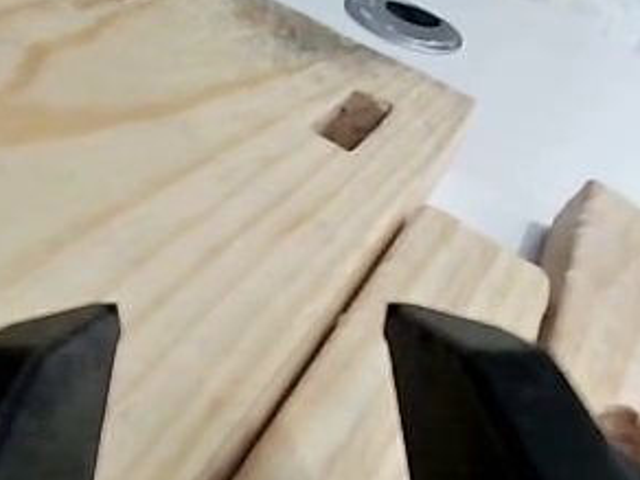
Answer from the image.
I'd like to know which is nearer the camera: the spot at pixel <375, 421> or the spot at pixel <44, 139>.
Answer: Comparing the spot at pixel <375, 421> with the spot at pixel <44, 139>, the nearer to the camera is the spot at pixel <375, 421>.
At what distance from the camera does the spot at pixel <325, 53> appear? [mm]
Answer: The spot at pixel <325, 53> is at a depth of 210 millimeters.
Compute the depth difference, the spot at pixel <101, 29> minus the spot at pixel <500, 314>. [mm]
Answer: Compared with the spot at pixel <500, 314>, the spot at pixel <101, 29> is farther from the lens by 29 millimeters.
What distance separates the spot at pixel <340, 305> from the camera? [mm]
Answer: The camera sees the spot at pixel <340, 305> at a depth of 129 millimeters.
Depth to the spot at pixel <606, 332>, please. [mm]
Answer: The camera is separated from the spot at pixel <606, 332> by 153 millimeters.
Between the spot at pixel <606, 332> and the spot at pixel <325, 53>, how far is it? [mm]
Answer: The spot at pixel <325, 53> and the spot at pixel <606, 332> are 113 millimeters apart.
